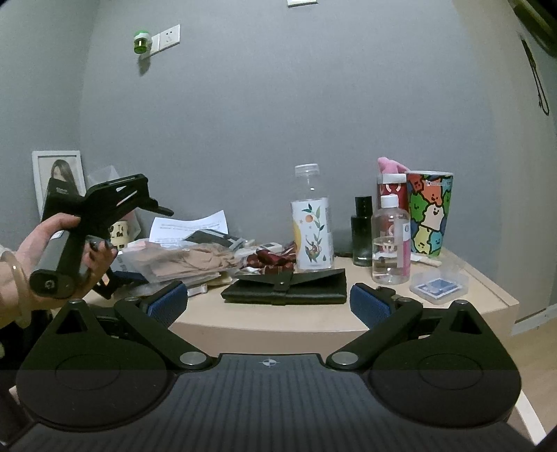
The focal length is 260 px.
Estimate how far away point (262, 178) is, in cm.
64.8
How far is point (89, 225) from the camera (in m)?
0.253
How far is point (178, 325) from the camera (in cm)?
29.0
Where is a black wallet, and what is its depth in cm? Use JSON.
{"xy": [326, 286], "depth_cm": 31.9}
